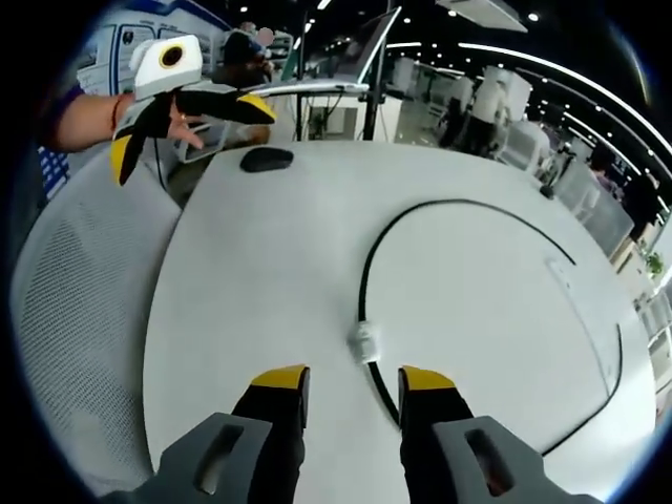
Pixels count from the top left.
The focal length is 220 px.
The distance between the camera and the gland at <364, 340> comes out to 0.161 meters.
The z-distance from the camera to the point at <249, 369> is 0.145 meters.
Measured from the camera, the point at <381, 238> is 0.258 meters away.
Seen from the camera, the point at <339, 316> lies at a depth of 0.187 meters.
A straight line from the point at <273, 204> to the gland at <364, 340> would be 0.217 meters long.
